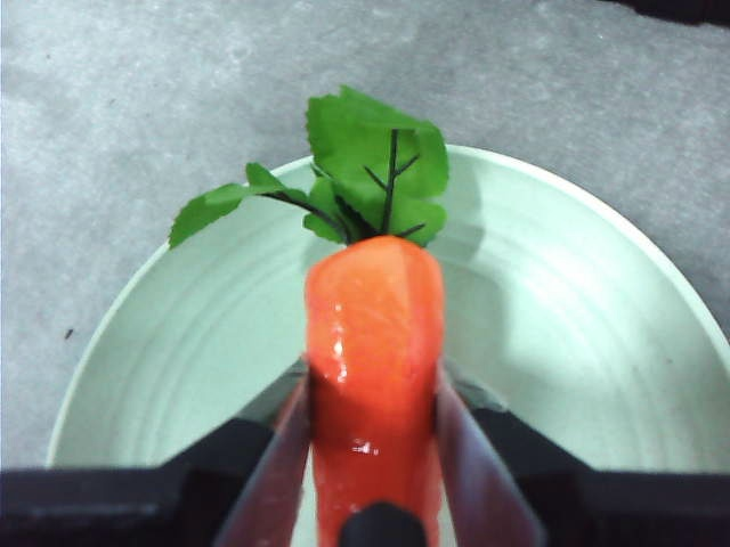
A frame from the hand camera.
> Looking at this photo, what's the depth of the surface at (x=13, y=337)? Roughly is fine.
About 23 centimeters from the camera.
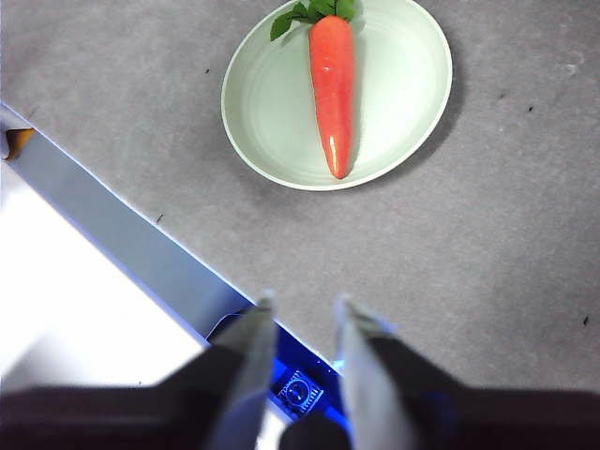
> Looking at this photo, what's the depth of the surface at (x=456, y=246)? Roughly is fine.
About 32 centimeters from the camera.
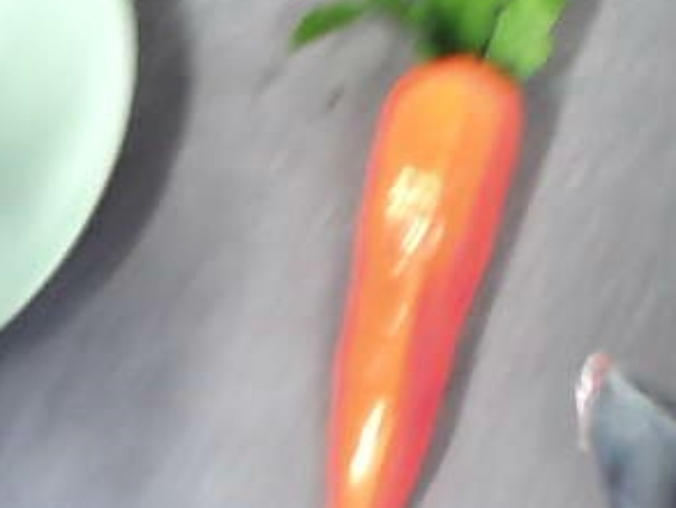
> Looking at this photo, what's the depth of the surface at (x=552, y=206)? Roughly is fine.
About 32 centimeters from the camera.
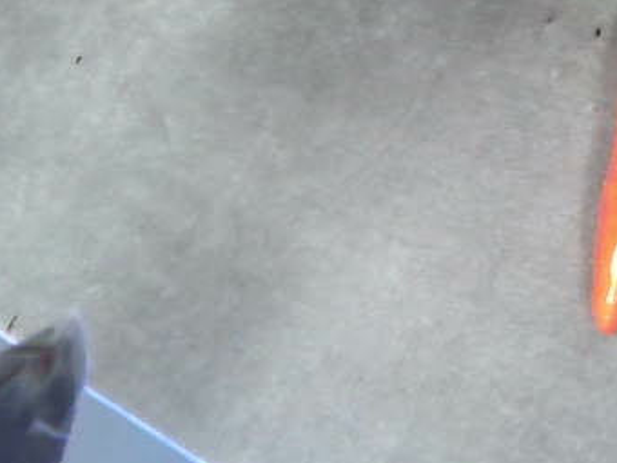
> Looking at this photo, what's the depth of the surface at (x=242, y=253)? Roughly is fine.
About 41 centimeters from the camera.
